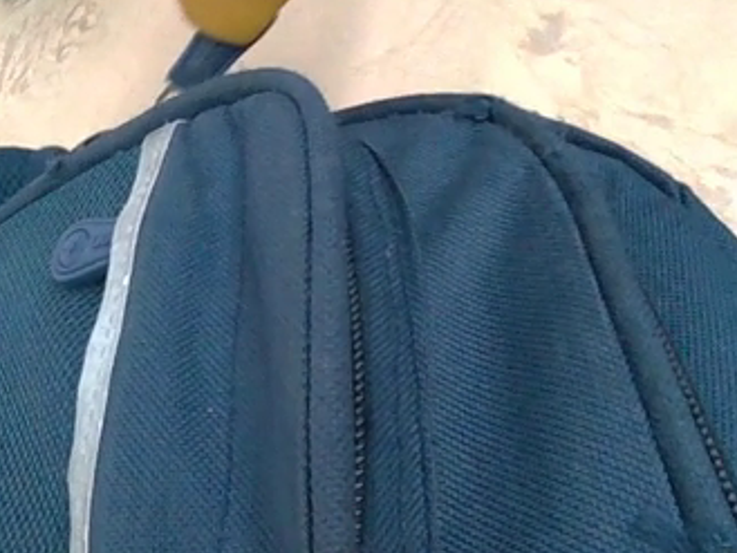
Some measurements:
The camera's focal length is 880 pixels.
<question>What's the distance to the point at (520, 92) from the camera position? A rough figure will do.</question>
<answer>33cm.</answer>
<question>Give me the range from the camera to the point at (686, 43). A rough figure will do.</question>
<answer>Maybe 33cm.</answer>
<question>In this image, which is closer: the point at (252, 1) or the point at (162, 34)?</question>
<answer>The closer one is the point at (252, 1).</answer>
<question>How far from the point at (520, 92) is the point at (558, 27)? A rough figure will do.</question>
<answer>Looks like 3cm.</answer>
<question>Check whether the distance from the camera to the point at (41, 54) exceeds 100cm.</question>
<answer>no</answer>
